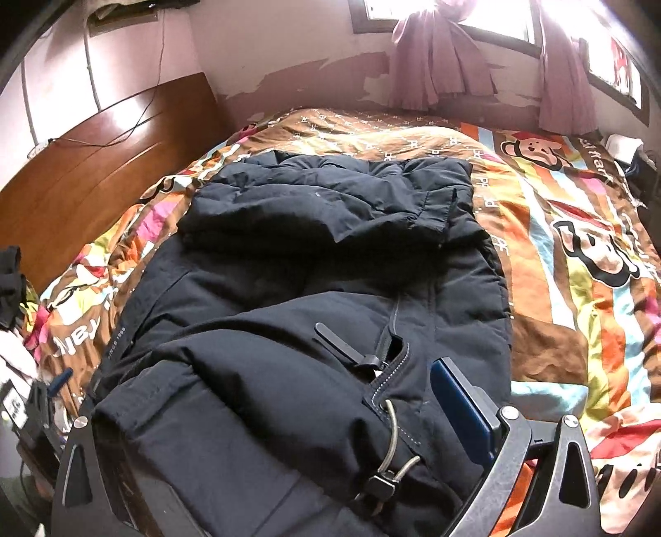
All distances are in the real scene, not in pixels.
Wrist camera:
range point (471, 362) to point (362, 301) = 12 cm
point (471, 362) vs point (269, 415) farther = Point (471, 362)
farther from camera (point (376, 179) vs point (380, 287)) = Point (376, 179)
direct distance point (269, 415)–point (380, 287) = 18 cm
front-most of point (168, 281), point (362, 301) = Point (362, 301)
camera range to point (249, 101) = 112 cm
